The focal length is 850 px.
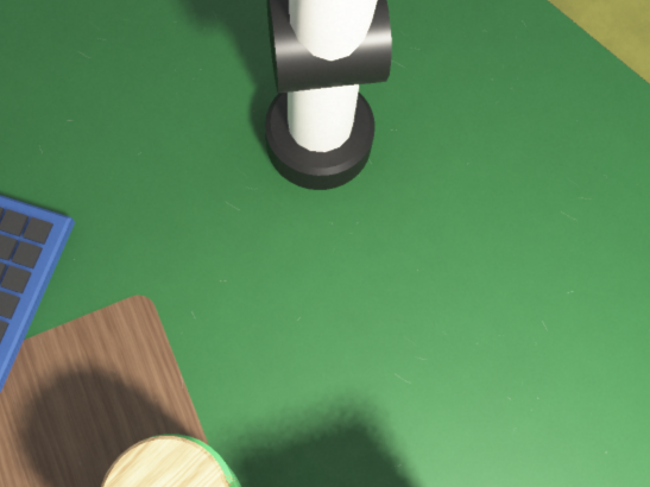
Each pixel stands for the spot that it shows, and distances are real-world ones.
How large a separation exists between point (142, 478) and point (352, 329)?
20.2 centimetres

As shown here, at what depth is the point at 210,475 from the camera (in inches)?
17.65

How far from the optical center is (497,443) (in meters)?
0.579

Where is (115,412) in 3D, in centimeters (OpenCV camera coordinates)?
(-14.2, 11.5, 57.3)

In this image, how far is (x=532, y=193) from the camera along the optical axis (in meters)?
0.639

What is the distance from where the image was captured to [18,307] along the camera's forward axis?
0.580 metres

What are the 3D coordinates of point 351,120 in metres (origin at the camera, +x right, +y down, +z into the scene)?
(0.018, -0.084, 0.584)

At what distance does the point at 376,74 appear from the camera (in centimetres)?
49.7

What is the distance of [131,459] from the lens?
1.474ft

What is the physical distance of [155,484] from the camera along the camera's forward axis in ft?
1.462

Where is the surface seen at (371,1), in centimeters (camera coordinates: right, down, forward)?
(2.3, -12.2, 43.1)

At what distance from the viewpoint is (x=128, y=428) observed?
57.1 cm

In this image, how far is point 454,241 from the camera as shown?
62.4cm
